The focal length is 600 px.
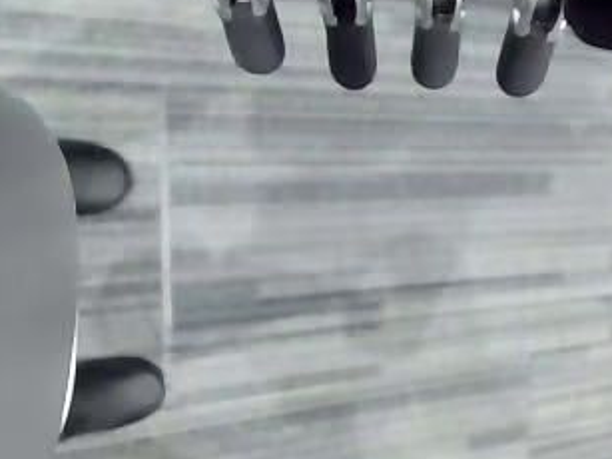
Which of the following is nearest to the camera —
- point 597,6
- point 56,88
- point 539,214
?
point 597,6

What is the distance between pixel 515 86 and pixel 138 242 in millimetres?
491

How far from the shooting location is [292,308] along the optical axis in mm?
652

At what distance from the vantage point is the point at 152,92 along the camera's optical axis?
0.590 metres

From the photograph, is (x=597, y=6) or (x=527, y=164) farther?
(x=527, y=164)

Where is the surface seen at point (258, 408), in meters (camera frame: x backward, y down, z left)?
(-0.660, 0.186, 0.048)

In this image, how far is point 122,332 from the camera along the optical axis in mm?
613

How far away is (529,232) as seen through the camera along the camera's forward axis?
715 mm

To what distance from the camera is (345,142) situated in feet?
2.094

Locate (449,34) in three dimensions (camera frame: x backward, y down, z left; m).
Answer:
(-0.160, -0.054, -0.040)

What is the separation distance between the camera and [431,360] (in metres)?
0.705

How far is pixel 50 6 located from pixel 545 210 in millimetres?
571

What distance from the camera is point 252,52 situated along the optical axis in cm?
16.0

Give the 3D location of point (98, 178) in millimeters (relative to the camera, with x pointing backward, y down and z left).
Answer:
(-572, -47, 183)

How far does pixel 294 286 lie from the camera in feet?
2.127

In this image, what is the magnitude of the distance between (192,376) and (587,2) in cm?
60.8

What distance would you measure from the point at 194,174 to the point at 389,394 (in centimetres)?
33.0

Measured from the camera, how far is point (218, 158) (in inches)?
24.04

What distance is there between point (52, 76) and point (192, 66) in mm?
120

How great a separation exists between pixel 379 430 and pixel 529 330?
8.79 inches

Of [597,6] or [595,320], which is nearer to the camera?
[597,6]

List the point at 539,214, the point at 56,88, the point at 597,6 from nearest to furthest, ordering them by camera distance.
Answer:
the point at 597,6, the point at 56,88, the point at 539,214
